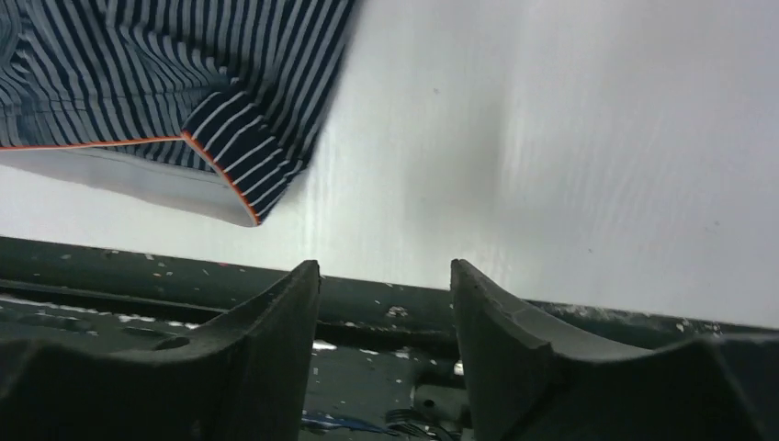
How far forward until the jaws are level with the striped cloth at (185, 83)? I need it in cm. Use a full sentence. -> Depth-wise, along the approach, the striped cloth lies in front of the fingers by 10 centimetres.
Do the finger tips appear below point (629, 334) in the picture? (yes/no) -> No.
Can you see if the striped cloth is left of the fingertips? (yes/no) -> yes
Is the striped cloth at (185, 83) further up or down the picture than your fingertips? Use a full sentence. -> In the picture, the striped cloth at (185, 83) appears further up.
